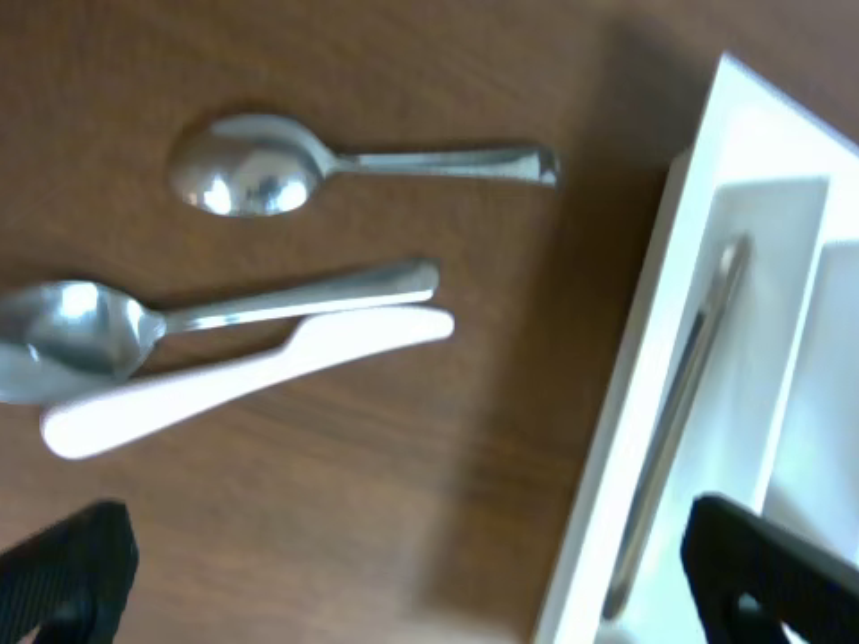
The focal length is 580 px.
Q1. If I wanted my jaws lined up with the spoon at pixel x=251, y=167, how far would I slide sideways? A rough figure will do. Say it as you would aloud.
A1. left: seven centimetres

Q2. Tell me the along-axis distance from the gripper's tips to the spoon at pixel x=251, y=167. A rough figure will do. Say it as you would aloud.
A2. eighteen centimetres

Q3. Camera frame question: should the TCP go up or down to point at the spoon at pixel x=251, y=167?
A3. up

